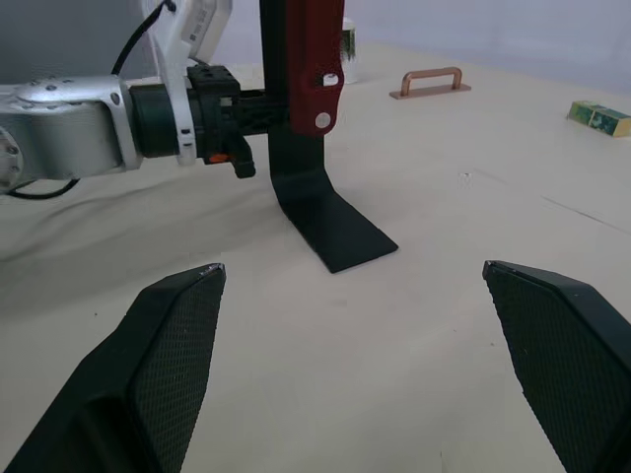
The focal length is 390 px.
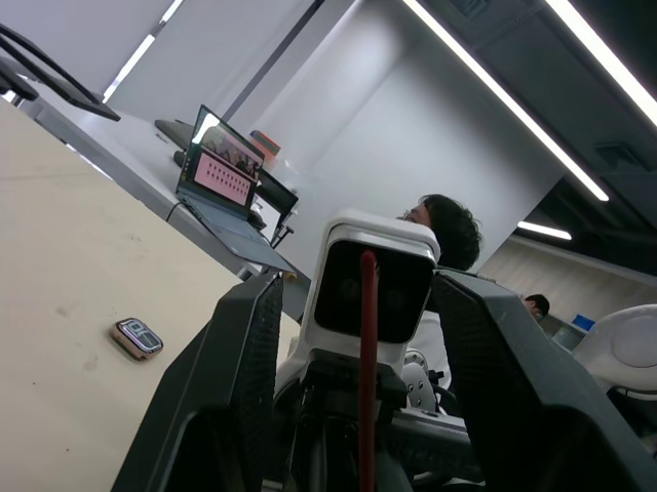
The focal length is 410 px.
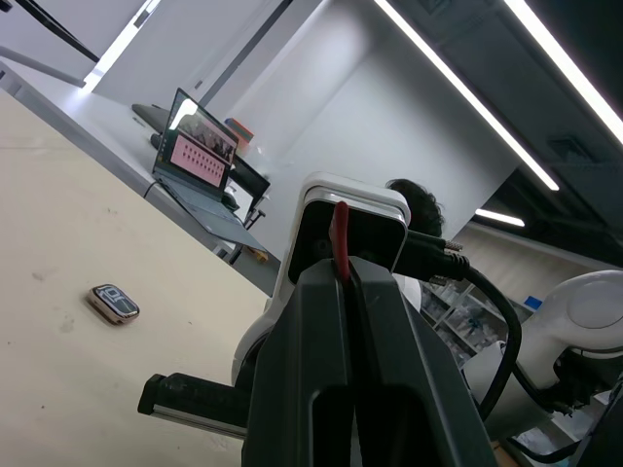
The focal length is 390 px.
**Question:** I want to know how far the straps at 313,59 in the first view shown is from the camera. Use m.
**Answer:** 0.231 meters

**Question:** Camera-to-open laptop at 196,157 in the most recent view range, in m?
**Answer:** 1.140 meters

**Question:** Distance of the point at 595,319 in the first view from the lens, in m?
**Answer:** 0.066 meters

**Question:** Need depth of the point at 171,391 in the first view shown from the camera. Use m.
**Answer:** 0.068 meters

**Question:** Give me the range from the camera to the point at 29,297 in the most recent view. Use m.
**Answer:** 0.268 meters

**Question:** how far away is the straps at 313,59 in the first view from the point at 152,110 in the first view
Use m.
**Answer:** 0.106 meters

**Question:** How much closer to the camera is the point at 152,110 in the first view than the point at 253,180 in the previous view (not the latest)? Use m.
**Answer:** 1.101 meters

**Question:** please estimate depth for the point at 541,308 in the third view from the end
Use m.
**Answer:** 0.078 meters

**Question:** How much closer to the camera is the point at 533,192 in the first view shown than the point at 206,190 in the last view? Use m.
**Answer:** 0.872 meters

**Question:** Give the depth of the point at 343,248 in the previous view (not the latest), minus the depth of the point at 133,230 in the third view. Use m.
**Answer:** -0.359 meters

